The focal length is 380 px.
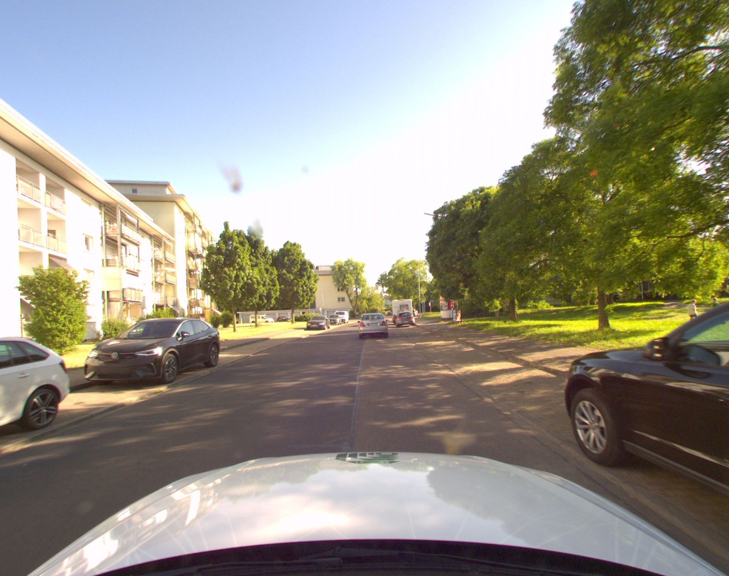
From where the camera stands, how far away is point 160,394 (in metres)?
8.41

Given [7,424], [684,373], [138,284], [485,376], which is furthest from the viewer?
[138,284]

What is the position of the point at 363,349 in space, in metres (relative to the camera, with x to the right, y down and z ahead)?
(-0.02, 2.53, 15.61)

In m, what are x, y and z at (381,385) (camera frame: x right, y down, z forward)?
(0.35, 2.02, 7.88)

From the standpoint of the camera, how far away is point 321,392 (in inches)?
287

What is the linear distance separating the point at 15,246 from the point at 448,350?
81.3ft

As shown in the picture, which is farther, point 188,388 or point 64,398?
point 188,388

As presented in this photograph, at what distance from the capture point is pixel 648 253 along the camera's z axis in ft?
33.2

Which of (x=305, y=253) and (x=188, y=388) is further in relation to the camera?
(x=305, y=253)

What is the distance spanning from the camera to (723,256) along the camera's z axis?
13711 mm

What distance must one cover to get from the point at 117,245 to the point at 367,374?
3214 centimetres

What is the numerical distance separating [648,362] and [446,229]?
20.5m

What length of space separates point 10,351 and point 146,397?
3.06m

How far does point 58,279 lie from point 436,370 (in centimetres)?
1654

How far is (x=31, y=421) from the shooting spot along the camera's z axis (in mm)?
5592

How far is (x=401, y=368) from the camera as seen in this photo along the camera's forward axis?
412 inches

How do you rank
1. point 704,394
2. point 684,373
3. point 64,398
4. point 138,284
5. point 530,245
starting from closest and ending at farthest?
point 704,394 < point 684,373 < point 64,398 < point 530,245 < point 138,284

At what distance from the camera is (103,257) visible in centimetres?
3242

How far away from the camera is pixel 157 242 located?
48075 millimetres

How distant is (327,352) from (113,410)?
886 cm

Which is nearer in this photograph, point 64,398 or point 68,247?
point 64,398

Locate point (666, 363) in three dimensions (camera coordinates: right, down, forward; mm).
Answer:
(2313, 574, 2904)

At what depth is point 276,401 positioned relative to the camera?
21.8 feet
